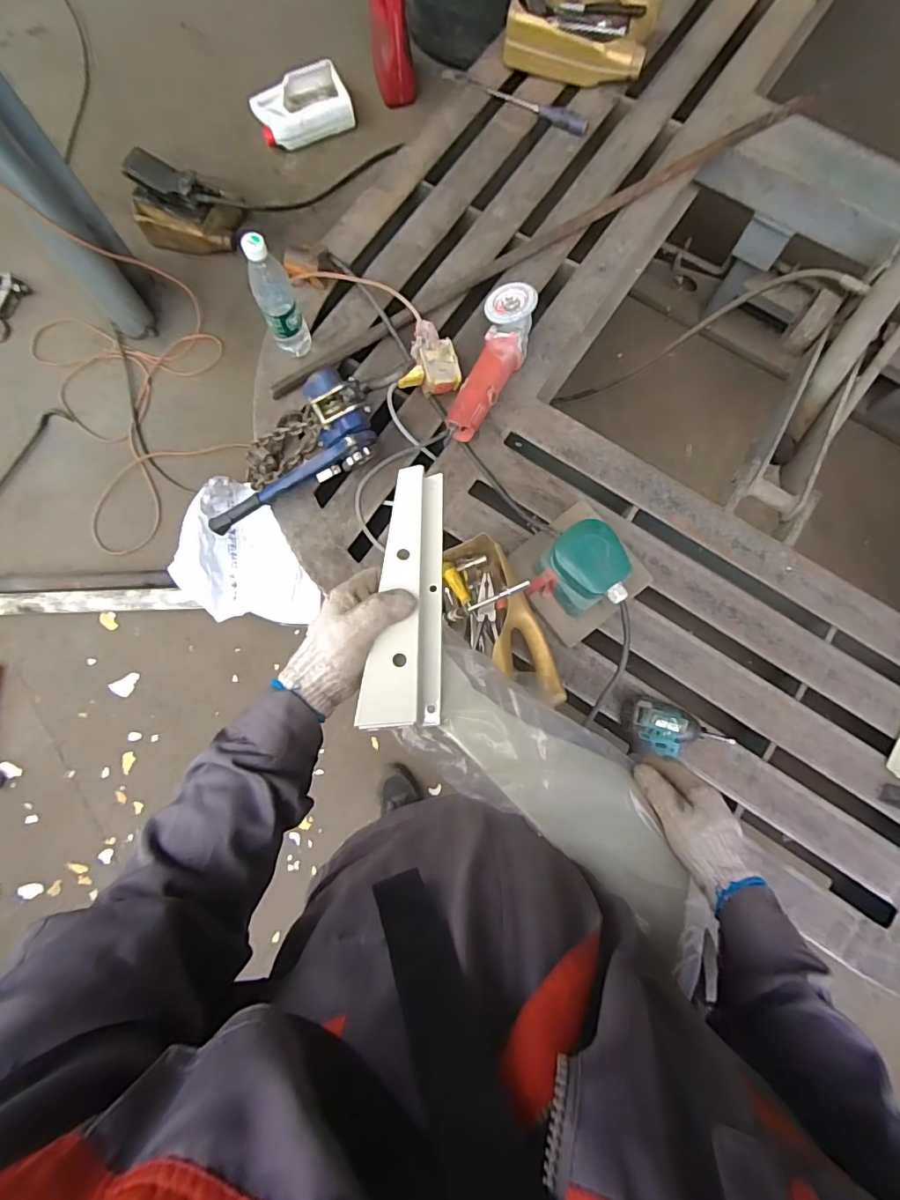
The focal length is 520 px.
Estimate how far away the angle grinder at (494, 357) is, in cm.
92.6
